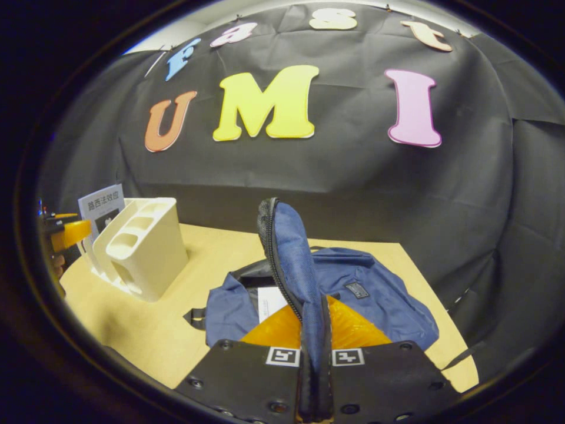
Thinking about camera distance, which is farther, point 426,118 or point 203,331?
point 426,118

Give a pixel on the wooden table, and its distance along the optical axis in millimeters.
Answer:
(223,259), 502 millimeters

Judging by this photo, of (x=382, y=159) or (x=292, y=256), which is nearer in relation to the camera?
(x=292, y=256)

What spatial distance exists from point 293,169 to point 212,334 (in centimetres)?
50.9

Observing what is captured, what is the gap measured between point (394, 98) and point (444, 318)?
65.9 centimetres

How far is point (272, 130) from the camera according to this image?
55.8cm

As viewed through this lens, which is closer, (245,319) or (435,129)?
(245,319)

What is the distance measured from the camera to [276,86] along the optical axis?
511mm

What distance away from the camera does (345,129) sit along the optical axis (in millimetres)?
485

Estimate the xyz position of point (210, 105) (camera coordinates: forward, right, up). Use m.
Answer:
(0.591, -0.287, 0.458)

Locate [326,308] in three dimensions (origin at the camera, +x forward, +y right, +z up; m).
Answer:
(0.114, 0.028, -0.074)

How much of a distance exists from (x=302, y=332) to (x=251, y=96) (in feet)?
2.309

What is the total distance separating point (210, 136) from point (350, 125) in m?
0.475

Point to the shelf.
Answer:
[144,250]

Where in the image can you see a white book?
(269,301)

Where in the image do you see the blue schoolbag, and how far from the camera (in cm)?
(379,297), 28.3 cm

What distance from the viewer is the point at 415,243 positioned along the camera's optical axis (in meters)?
0.530

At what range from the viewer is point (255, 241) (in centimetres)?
61.8

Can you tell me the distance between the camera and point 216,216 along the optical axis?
0.697 meters

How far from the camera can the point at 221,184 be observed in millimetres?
646

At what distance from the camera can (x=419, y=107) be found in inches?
14.67
